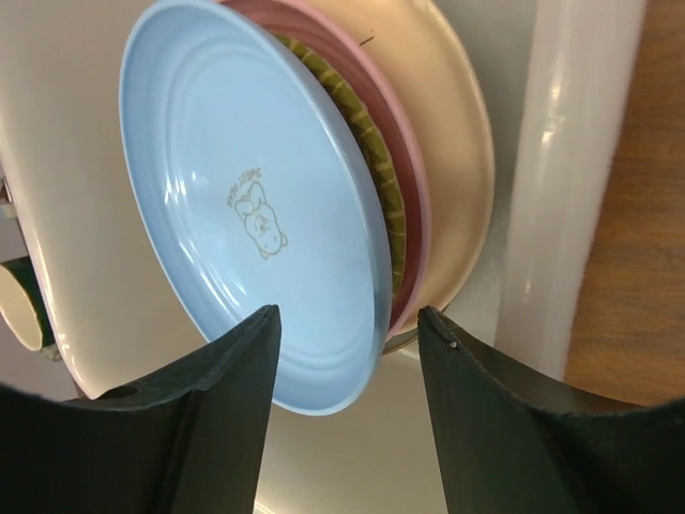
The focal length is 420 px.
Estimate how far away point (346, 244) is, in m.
0.18
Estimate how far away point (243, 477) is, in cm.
10.1
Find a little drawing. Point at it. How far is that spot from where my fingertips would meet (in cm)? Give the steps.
Where the fingertips would meet: pixel (347, 314), depth ~ 14.9 cm
Little drawing: pixel (252, 203), depth ~ 21.7 cm
Ahead = object depth - fingertip depth = 21.7 - 14.9 = 6.8 cm
Right of the fingertips ~ -5.0 cm
Down from the fingertips ~ -4.9 cm
Distance = sqrt(ahead**2 + right**2 + down**2) = sqrt(6.8**2 + (-5.0)**2 + (-4.9)**2) = 9.8 cm
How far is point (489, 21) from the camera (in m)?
0.20
